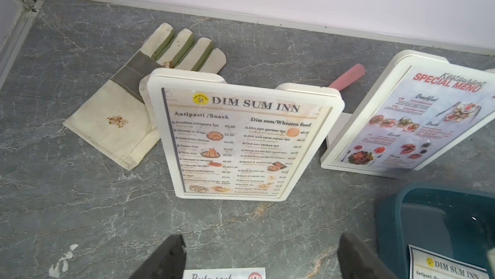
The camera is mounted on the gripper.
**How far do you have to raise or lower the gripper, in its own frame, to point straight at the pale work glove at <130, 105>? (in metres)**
It's 0.057 m down.

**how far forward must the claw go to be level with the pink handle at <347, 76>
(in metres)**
I'd say 0.374 m.

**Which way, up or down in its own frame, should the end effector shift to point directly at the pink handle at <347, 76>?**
You'd move down.

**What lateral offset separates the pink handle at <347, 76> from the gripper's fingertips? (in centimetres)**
Estimate: 18.2 cm right.

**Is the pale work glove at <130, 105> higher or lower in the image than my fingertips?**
In the image, the pale work glove at <130, 105> appears higher than the fingertips.

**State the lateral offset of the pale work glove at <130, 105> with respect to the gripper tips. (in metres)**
From here, 0.211 m left.

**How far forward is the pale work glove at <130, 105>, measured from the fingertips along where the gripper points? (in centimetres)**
Around 28.0 cm to go.

